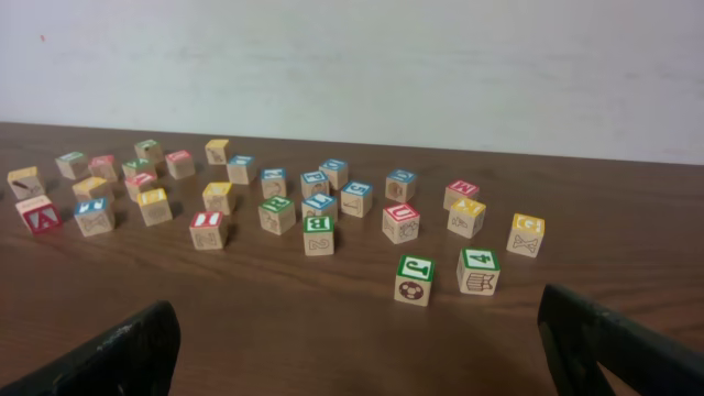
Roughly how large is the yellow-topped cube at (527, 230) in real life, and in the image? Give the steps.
Physical size ≈ 3.9 cm
Edges: (522, 253), (531, 217)
Size in the image = √((531 − 522)² + (253 − 217)²) = 37 px
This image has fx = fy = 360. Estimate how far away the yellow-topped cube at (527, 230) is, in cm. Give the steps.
Depth = focal length × physical size / size in the image = 360 × 3.9 / 37 = 37.9 cm
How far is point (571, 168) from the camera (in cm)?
54.3
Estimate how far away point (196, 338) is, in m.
0.288
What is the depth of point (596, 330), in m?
0.073
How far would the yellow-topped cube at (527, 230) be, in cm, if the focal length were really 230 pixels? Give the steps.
Depth = focal length × physical size / size in the image = 230 × 3.9 / 37 = 24.2 cm
